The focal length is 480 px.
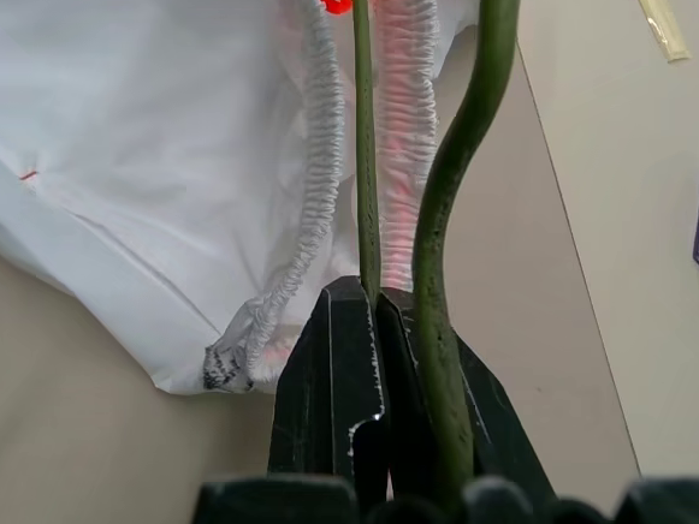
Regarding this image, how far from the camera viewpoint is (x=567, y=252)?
0.323m

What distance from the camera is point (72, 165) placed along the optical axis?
174mm

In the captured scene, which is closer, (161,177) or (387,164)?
(387,164)

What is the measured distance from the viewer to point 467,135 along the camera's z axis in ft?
0.190

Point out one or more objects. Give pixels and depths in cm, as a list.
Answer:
- gathered elastic waistband [323,162]: 11.7 cm

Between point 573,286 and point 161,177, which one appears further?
point 573,286

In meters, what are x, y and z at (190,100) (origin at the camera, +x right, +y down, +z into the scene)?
(-0.068, -0.069, 0.201)

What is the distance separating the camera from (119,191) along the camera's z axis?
0.569ft

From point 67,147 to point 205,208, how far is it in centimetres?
5.7

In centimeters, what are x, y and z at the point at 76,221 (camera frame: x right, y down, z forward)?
(-9.7, -1.4, 16.5)

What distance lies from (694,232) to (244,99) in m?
0.442

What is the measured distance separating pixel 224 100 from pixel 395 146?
113 millimetres

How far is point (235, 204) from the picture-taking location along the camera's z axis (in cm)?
18.9

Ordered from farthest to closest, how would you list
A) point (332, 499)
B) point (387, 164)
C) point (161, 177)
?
point (161, 177) → point (387, 164) → point (332, 499)

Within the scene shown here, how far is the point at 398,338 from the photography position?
0.222 feet

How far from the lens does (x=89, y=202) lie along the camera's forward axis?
0.168 meters

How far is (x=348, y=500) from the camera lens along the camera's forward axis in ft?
0.150

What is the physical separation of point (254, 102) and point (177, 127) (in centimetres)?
3.5
